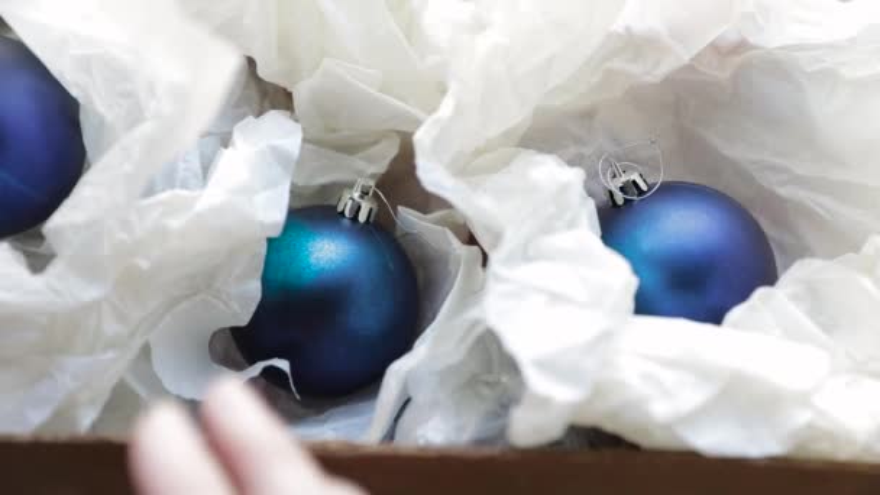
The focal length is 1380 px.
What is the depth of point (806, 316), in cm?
42.0
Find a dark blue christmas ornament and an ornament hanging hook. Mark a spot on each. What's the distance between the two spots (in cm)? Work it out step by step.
Dark blue christmas ornament: pixel (332, 300), depth ≈ 42.9 cm
Ornament hanging hook: pixel (627, 175), depth ≈ 44.7 cm
Difference in the image plane ≈ 10.2 cm
Depth difference = 44.7 − 42.9 = 1.8 cm
Total distance = √(difference in the image plane² + depth difference²) = √(10.2² + 1.8²) = 10.4 cm
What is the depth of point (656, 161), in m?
0.479
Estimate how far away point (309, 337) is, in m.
0.429
